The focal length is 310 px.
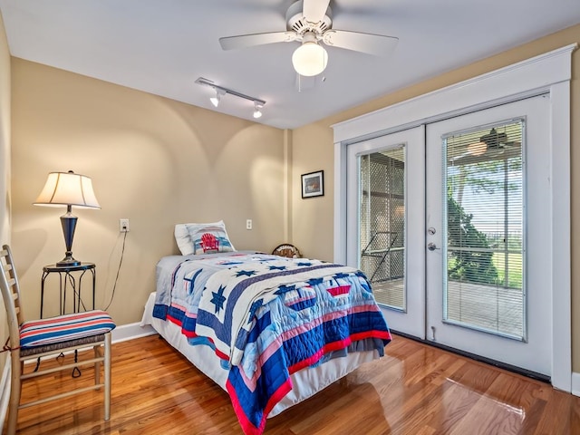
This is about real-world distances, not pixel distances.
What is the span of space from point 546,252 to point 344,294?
1.43 meters

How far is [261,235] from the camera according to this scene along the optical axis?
380 cm

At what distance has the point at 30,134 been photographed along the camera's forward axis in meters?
2.38

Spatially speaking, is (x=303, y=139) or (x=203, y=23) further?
(x=303, y=139)

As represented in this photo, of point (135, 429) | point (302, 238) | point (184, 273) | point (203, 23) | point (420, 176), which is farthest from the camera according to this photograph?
point (302, 238)

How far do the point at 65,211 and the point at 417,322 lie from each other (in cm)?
319

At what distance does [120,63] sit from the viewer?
2.43 m

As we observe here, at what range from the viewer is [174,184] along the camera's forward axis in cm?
310

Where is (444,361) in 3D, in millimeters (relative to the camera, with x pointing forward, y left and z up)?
(2363, -1194, -1110)

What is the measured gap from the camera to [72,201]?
2154mm

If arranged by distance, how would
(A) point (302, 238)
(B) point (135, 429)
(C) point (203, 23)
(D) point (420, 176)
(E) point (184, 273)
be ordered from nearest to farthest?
(B) point (135, 429) < (C) point (203, 23) < (E) point (184, 273) < (D) point (420, 176) < (A) point (302, 238)

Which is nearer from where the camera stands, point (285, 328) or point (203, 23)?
point (285, 328)

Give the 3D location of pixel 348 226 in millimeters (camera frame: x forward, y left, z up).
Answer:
(3416, -653, -96)

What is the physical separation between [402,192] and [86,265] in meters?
2.74

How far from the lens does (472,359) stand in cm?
238

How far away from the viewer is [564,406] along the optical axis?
1783mm

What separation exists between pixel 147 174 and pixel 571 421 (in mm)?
3498

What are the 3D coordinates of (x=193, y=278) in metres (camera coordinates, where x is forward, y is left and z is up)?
(2.17, 0.68, -0.43)

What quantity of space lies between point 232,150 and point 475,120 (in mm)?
2414

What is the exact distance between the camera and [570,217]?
1.95 metres

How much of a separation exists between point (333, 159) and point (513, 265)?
1.98 meters

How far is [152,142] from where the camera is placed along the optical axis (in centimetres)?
297
